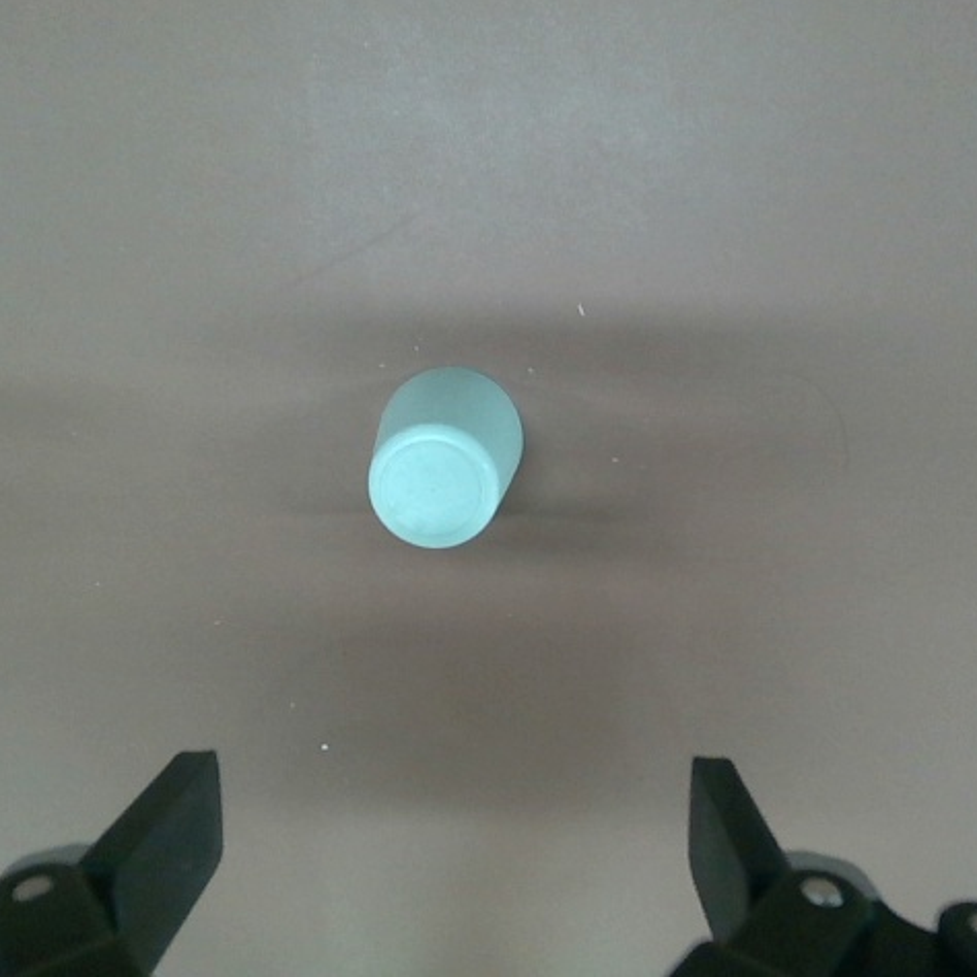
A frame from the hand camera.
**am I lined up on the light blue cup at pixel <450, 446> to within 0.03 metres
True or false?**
false

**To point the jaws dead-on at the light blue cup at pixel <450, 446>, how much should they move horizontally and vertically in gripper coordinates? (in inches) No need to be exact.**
It's 1 inch to the left and 2 inches up in the gripper's frame.

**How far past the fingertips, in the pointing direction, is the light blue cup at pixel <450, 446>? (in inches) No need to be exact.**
7 inches from the fingertips.

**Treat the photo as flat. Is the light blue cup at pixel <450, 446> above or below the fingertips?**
In the photo, the light blue cup at pixel <450, 446> is above the fingertips.

